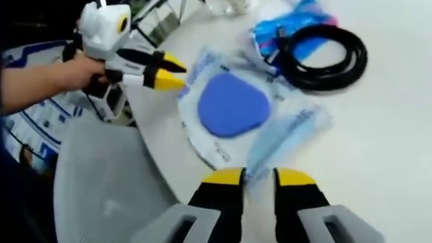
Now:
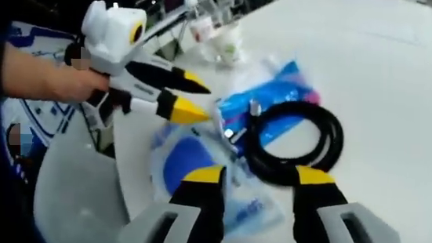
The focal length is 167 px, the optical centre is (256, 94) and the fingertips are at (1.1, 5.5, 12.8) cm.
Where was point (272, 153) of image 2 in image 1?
[309, 65]
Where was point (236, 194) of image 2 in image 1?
[282, 107]
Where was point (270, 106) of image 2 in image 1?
[297, 30]
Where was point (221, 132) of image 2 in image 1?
[256, 56]
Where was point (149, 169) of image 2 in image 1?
[179, 117]
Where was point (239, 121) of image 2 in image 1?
[271, 45]
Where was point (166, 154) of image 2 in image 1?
[197, 96]
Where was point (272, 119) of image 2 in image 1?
[301, 41]
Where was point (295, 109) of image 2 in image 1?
[319, 32]
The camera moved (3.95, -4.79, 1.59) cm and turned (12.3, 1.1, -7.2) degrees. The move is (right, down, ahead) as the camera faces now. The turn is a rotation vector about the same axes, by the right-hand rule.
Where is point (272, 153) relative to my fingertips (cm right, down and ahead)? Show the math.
Same point in image 1: (309, 65)
Lens distortion: small
Corrected for the turn = (309, 65) rotated by (-12.3, -1.1, 7.2) degrees = (306, 108)
Disparity in y = 108 − 153 = -45 px
Pixels from centre = 108 − 94 = 14 px
Depth = (focal length × move down − pixels from centre × move ahead) ÷ disparity = (167 × (-4.79) − 14 × 1.59) ÷ (-45) = (-799.93 − 22.26) ÷ (-45) = -822.19 ÷ (-45) = 18.3 cm
Right of the camera ≈ 1.9 cm
Down from the camera ≈ 6.8 cm
From the fingertips = (right, down, depth) − fingertips = (1.9, 6.8, 18.3) − (1.1, 5.5, 12.8) = (0.8, 1.3, 5.5) cm
Between the fingers? no
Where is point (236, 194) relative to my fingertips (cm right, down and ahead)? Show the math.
Same point in image 1: (282, 107)
Lens distortion: too large to triangulate
Depth by eye ≈ 14.9 cm
Right of the camera ≈ -2.1 cm
Down from the camera ≈ 10.3 cm
From the fingertips = (right, down, depth) − fingertips = (-2.1, 10.3, 14.9) − (1.1, 5.5, 12.8) = (-3.2, 4.8, 2.1) cm
Between the fingers? no
